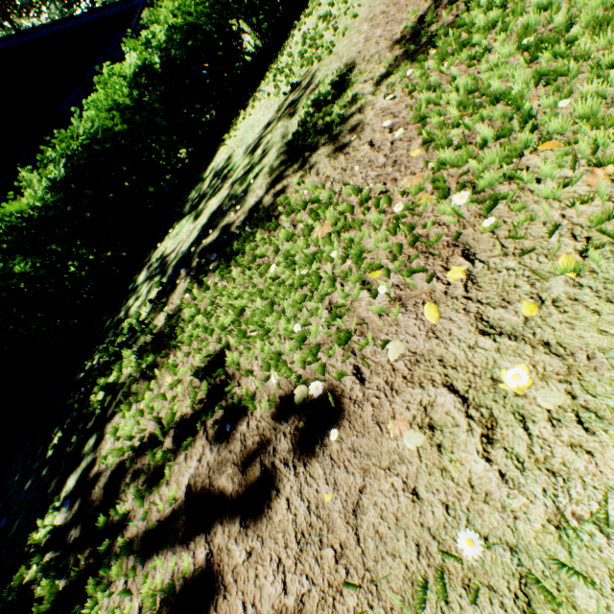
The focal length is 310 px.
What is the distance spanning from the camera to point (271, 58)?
764 cm

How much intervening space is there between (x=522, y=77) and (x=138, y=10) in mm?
17584

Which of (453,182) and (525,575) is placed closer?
(525,575)

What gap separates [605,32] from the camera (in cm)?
175

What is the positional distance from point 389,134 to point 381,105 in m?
0.63

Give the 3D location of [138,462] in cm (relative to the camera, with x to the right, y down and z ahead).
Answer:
(-156, 144, 284)

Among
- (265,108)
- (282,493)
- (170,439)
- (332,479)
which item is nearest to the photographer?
(332,479)

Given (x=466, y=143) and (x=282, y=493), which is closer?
(x=282, y=493)

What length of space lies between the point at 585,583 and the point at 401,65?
3.96 meters

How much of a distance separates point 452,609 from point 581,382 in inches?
36.0

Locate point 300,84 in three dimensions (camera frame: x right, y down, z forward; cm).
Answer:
(-10, -364, 503)

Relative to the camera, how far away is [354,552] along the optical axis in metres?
1.35

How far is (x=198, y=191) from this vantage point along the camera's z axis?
20.4 ft

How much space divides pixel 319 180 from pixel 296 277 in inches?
51.1

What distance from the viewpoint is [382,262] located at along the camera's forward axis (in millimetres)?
1972

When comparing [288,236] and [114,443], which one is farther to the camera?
[114,443]

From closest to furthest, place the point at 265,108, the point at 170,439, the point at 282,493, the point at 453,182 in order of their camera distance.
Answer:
the point at 282,493, the point at 453,182, the point at 170,439, the point at 265,108

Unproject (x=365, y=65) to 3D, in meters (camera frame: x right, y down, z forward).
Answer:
(0.72, -3.00, 3.81)

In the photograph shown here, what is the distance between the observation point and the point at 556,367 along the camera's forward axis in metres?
1.17

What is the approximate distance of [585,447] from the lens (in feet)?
3.37

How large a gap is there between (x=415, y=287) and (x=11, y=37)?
626 inches

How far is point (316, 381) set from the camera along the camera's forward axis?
185cm

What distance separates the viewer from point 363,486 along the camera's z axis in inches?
56.9
